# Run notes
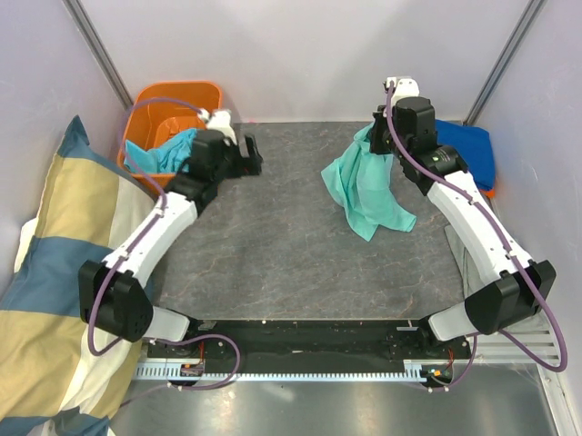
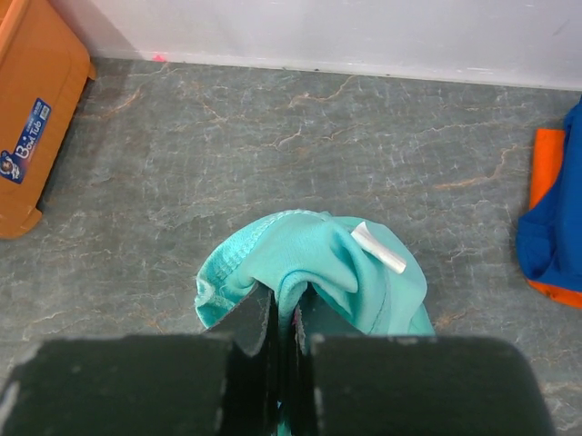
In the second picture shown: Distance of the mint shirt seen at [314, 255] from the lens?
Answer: ~12.5 centimetres
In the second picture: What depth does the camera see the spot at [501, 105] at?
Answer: ~48.2 centimetres
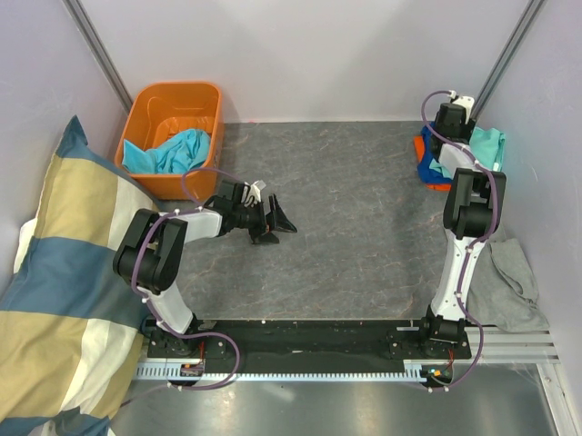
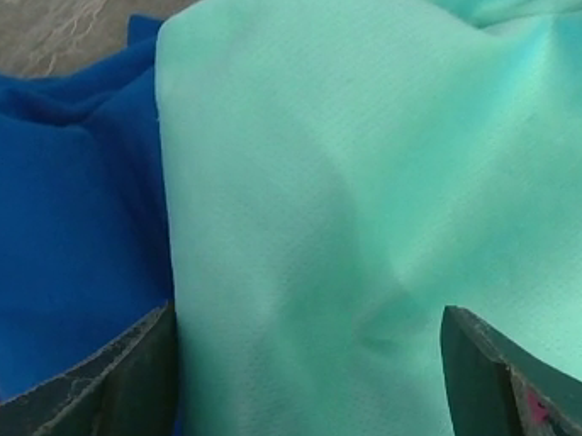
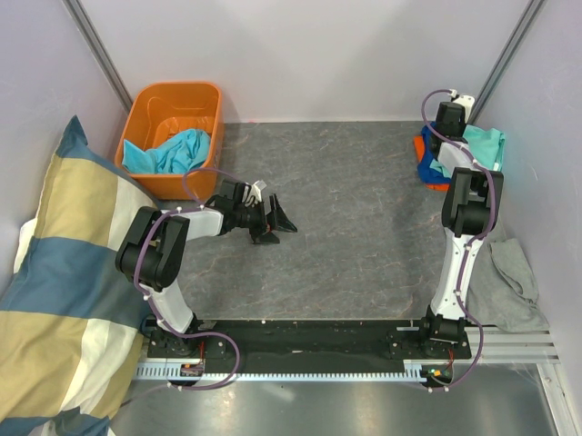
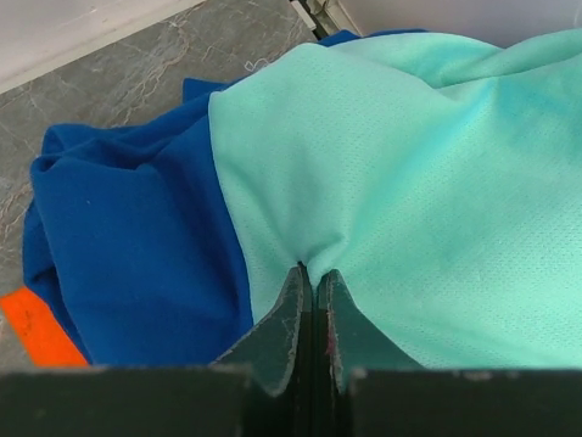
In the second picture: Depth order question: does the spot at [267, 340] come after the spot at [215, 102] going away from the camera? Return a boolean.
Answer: False
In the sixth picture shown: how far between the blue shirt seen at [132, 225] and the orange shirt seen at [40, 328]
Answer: ~5.9 centimetres
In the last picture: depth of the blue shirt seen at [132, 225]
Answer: ~17.6 centimetres
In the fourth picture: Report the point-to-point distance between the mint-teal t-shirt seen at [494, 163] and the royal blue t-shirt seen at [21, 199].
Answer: ~11.8 centimetres
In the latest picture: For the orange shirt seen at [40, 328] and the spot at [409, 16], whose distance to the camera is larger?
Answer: The spot at [409, 16]
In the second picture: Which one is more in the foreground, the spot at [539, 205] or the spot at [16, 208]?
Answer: The spot at [539, 205]
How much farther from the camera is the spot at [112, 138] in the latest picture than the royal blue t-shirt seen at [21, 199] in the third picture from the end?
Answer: 3.0 centimetres
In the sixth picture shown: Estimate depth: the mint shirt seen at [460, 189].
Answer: ~16.2 centimetres
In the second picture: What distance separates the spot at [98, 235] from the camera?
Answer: ~50.8 centimetres
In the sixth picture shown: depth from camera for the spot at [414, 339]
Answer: ~14.9 centimetres
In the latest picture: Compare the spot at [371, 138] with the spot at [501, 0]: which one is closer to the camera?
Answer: The spot at [371, 138]
